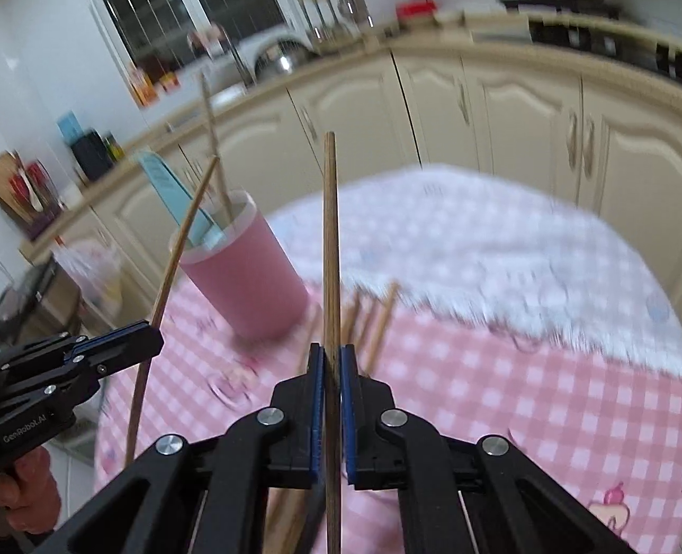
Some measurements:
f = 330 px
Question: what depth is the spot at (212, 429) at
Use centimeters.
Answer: 23.6 cm

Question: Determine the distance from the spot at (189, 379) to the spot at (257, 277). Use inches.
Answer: 5.2 in

